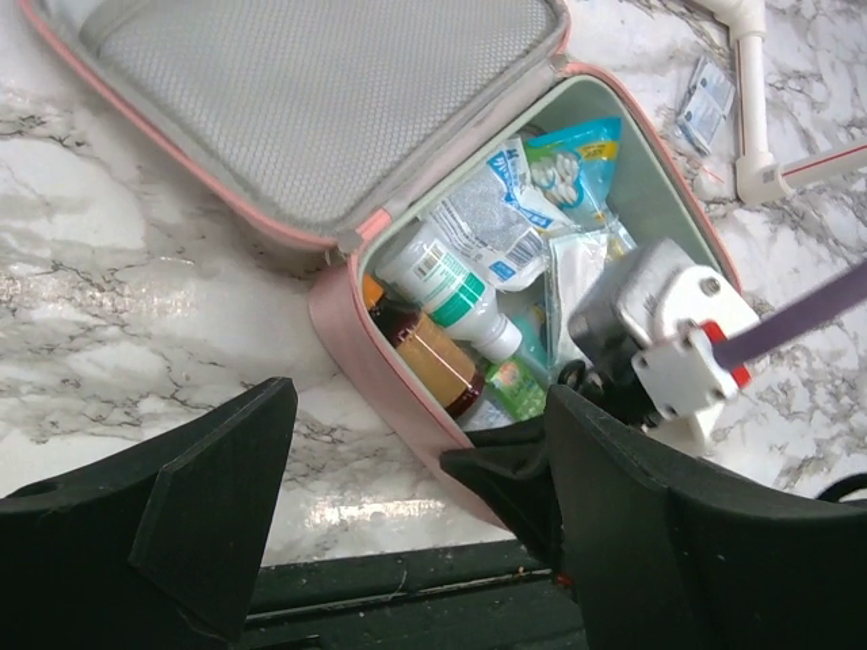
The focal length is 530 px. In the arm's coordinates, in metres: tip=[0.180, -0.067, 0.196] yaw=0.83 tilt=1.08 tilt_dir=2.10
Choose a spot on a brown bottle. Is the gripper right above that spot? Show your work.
Brown bottle: pixel (426, 348)
Spot straight below the gripper: (274, 398)
Offset right in the image ~ 0.074 m
Offset up in the image ~ 0.029 m
Image right, in the arm's axes = (cos(yaw), sin(yaw)) = (cos(0.83), sin(0.83)) = (0.675, 0.738)
Image up, in the arm's axes = (-sin(yaw), cos(yaw)) = (-0.738, 0.675)
Move = offset right * image right + offset up * image up = 0.074 * (0.675, 0.738) + 0.029 * (-0.738, 0.675) = (0.029, 0.074) m
New position = tip + move = (0.180, -0.067) + (0.029, 0.074) = (0.209, 0.007) m
Distance to move = sqrt(0.029**2 + 0.074**2) = 0.079 m
Lined up (within 0.02 m)? 0.079 >= 0.02, so no
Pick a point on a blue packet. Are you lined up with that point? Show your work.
Blue packet: pixel (573, 161)
Spot straight below the gripper: (274, 398)
Offset right in the image ~ 0.189 m
Offset up in the image ~ 0.166 m
Image right, in the arm's axes = (cos(yaw), sin(yaw)) = (cos(0.83), sin(0.83)) = (0.675, 0.738)
Image up, in the arm's axes = (-sin(yaw), cos(yaw)) = (-0.738, 0.675)
Move = offset right * image right + offset up * image up = 0.189 * (0.675, 0.738) + 0.166 * (-0.738, 0.675) = (0.005, 0.252) m
New position = tip + move = (0.180, -0.067) + (0.005, 0.252) = (0.185, 0.185) m
Distance to move = sqrt(0.005**2 + 0.252**2) = 0.252 m
Lined up (within 0.02 m)? 0.252 >= 0.02, so no
